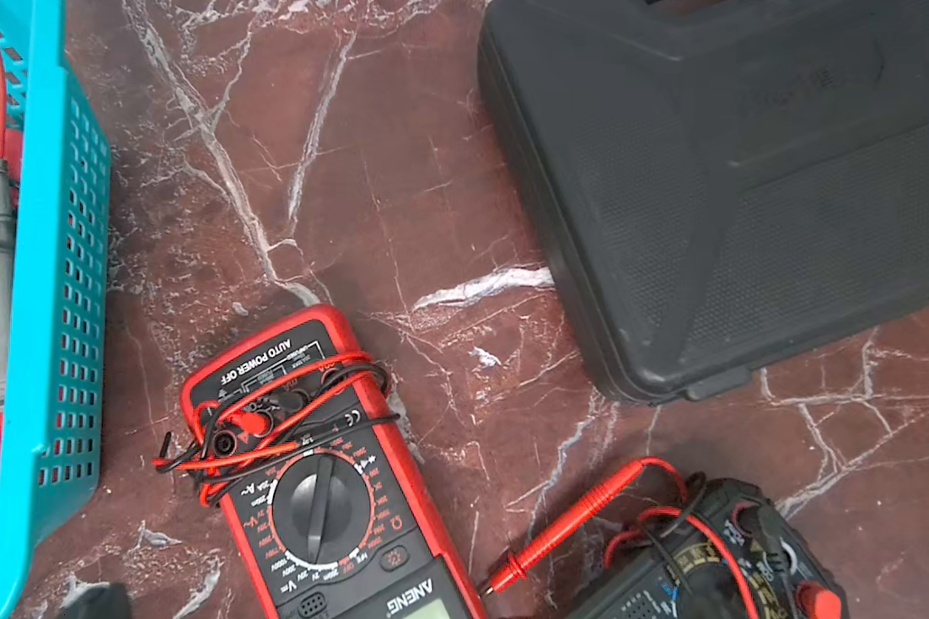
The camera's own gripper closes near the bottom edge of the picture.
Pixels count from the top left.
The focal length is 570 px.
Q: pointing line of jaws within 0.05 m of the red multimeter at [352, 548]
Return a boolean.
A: False
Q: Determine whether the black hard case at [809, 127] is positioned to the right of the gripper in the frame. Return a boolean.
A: True
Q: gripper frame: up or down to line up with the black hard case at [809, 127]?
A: Shift up.
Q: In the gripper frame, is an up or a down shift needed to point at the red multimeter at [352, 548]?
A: Move down.
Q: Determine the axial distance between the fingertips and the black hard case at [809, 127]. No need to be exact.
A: About 18 cm along the axis.
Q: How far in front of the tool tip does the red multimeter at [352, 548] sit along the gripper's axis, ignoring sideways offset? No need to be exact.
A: Roughly 12 cm ahead of the tips.
